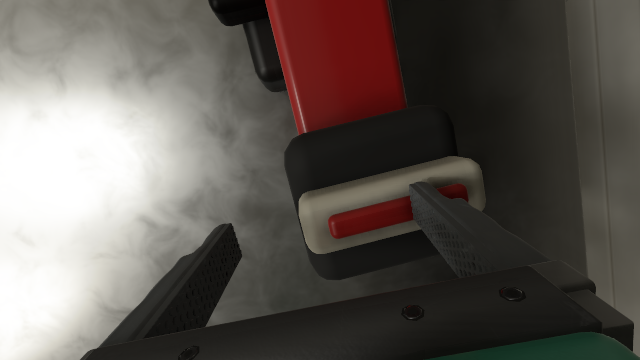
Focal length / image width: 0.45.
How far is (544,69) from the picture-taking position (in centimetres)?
43.7

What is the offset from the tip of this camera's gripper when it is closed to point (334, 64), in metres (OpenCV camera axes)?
(0.010, -0.121, 0.061)

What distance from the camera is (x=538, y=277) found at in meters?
0.064

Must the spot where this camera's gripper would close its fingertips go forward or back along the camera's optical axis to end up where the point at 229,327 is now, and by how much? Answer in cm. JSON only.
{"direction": "back", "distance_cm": 11.2}

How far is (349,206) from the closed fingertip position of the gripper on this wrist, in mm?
19

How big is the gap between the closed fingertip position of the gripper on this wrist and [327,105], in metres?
0.110

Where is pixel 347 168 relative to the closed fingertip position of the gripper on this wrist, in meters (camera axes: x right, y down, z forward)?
(0.018, -0.034, 0.025)

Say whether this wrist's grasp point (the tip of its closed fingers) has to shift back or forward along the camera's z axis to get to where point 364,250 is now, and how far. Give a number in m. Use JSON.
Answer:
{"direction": "forward", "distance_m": 0.036}

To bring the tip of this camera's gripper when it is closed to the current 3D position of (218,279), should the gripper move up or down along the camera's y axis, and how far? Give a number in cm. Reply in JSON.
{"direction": "down", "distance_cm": 2.5}

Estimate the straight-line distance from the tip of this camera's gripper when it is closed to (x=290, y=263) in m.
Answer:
0.300

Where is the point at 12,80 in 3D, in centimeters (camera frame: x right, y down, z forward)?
(-40.9, -13.2, 39.3)

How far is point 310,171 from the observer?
20.8 cm

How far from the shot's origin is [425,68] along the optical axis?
1.398 ft

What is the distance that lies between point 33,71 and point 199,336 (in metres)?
0.510

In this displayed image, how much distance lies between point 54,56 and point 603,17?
1.075m

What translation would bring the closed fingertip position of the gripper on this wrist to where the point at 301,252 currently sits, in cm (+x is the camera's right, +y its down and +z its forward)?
(-3.0, 8.7, 27.6)

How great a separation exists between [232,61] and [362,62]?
234 mm

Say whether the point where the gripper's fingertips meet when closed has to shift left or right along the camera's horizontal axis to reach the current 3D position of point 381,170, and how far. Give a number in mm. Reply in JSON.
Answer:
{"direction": "right", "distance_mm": 42}

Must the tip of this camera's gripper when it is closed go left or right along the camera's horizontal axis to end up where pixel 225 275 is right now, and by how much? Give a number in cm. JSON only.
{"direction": "left", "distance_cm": 5.2}

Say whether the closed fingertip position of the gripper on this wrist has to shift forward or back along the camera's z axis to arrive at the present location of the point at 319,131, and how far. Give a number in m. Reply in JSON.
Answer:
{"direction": "forward", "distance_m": 0.035}
